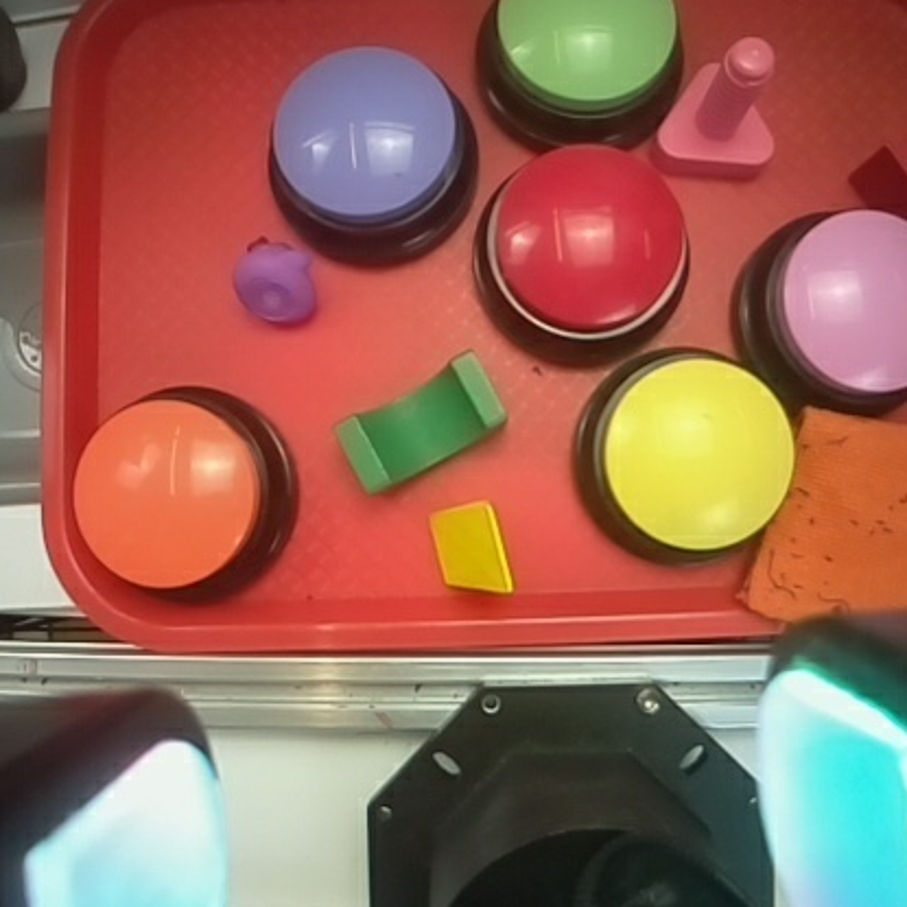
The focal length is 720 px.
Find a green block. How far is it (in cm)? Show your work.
Location: (418, 425)
Edges: (350, 466), (493, 386)
Span in pixels = √((493 − 350)² + (466 − 386)²) = 164 px
True span ≈ 6.1 cm
Distance = focal length × true span / span in pixels = 720 × 6.1 / 164 = 26.8 cm
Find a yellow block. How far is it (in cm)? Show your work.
Location: (473, 547)
Edges: (459, 505), (480, 590)
Span in pixels = √((480 − 459)² + (590 − 505)²) = 88 px
True span ≈ 3.2 cm
Distance = focal length × true span / span in pixels = 720 × 3.2 / 88 = 26.2 cm
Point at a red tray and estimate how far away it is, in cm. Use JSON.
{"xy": [165, 7], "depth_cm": 30.5}
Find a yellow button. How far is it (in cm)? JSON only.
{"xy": [698, 455], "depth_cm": 26.4}
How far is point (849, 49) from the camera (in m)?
0.311
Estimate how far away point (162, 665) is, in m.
0.286
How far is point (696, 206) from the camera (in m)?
0.305
